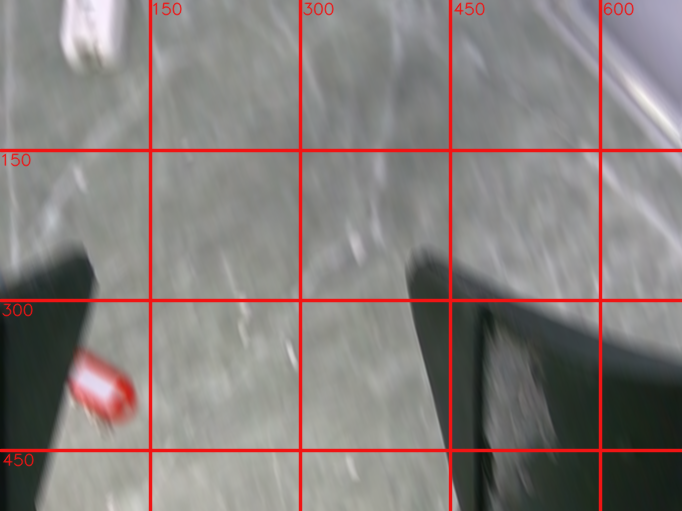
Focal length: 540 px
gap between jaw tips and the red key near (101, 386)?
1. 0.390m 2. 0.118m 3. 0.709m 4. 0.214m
4. 0.214m
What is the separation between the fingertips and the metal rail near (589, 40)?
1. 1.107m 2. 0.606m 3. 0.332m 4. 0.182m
3. 0.332m
